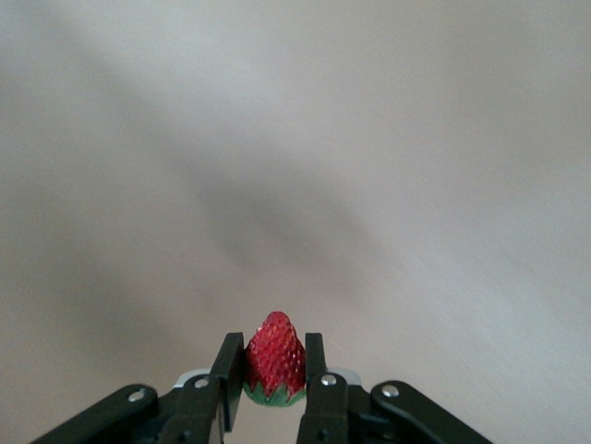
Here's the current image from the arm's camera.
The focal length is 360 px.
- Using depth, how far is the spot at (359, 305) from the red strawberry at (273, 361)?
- roughly 6 inches
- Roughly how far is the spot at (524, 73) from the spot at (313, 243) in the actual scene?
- Looks like 8 inches.
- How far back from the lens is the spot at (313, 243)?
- Its depth is about 12 inches.
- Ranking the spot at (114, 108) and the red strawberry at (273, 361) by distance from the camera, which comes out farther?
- That's the spot at (114, 108).
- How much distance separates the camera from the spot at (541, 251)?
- Its depth is about 10 inches.
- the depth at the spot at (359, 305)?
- Roughly 11 inches from the viewpoint.
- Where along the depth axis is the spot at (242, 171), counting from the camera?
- Looks like 12 inches.
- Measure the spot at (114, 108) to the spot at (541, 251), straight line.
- About 15 inches apart.
